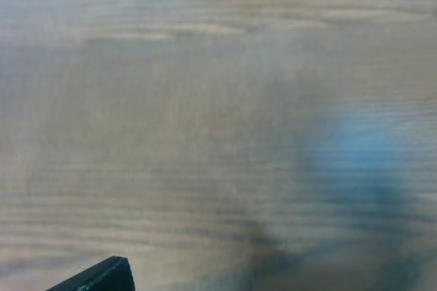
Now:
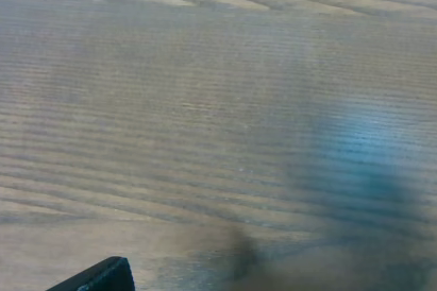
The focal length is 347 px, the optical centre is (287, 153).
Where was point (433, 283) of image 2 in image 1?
[426, 275]
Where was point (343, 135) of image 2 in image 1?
[328, 145]
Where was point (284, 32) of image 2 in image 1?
[261, 52]
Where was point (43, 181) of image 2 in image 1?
[50, 225]
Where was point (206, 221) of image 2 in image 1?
[208, 244]
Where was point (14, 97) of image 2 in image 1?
[13, 147]
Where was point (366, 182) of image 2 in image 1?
[353, 187]
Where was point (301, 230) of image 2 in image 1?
[297, 242]
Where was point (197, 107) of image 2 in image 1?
[187, 136]
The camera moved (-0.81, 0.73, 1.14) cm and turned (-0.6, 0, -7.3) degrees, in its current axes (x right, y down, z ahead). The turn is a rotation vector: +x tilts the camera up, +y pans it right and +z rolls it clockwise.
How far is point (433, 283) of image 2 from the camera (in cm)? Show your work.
In image 1: (426, 275)
Lens distortion: small
With the camera's turn undone = (426, 275) rotated by (0.6, 0, 7.3) degrees = (409, 288)
Parallax in x = 409 - 433 = -24 px
Pixels from centre = 409 - 287 = 122 px
Depth = (focal length * move right - pixels from centre * move ahead) / parallax = (347 * (-0.81) - 122 * 1.14) / (-24) = (-281.07 - 139.08) / (-24) = -420.15 / (-24) = 17.5 cm
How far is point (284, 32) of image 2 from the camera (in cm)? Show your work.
In image 1: (261, 52)
Lens distortion: small
With the camera's turn undone = (261, 52) rotated by (0.6, 0, 7.3) degrees = (274, 46)
Parallax in y = 46 - 32 = 14 px
Pixels from centre = 46 - 153 = -107 px
Depth = (focal length * move down - pixels from centre * move ahead) / parallax = (347 * 0.73 - (-107) * 1.14) / 14 = (253.31 - (-121.98)) / 14 = 375.29 / 14 = 26.8 cm
